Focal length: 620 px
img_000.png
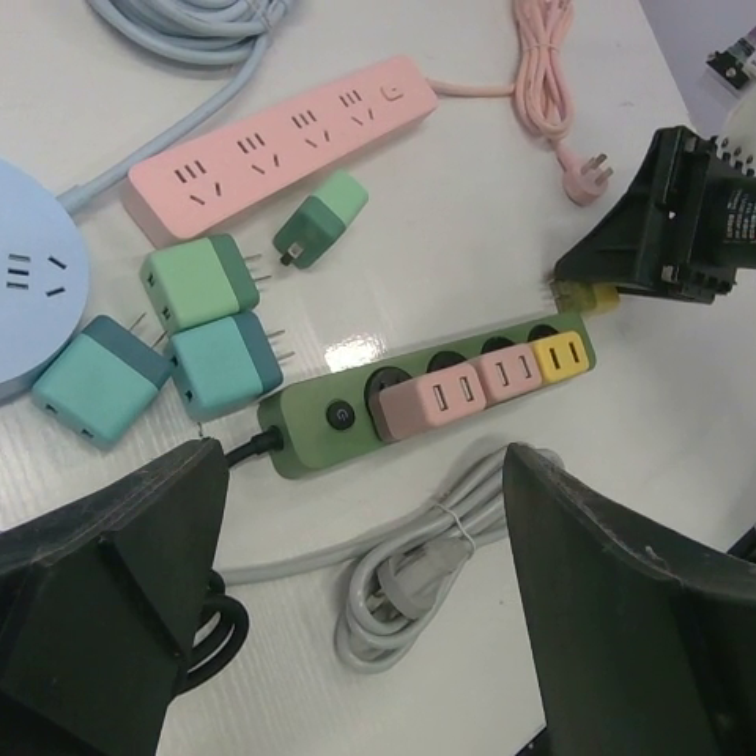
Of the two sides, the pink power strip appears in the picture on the left.
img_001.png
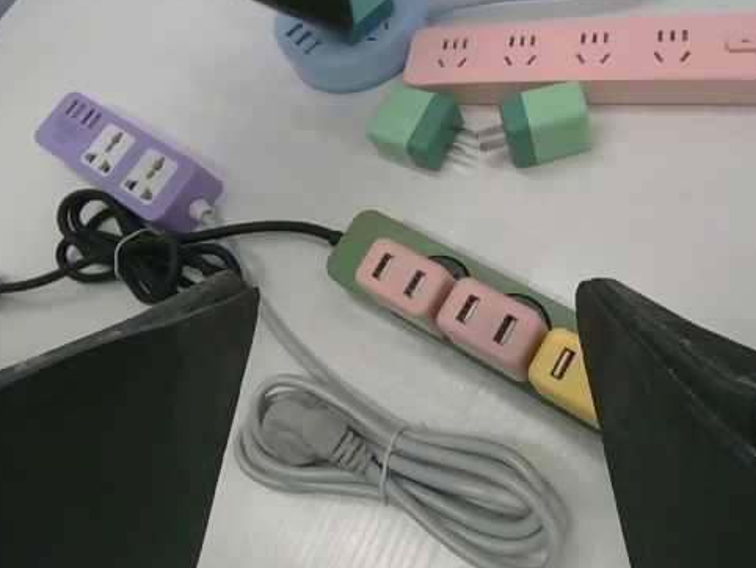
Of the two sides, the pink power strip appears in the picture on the right.
